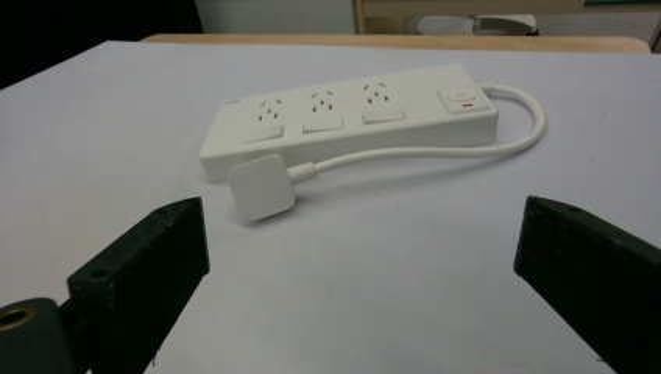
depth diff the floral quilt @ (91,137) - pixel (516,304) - No floral quilt in view.
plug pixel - (261,187)
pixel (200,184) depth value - 25.8 centimetres.
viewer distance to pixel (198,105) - 36.3 centimetres.
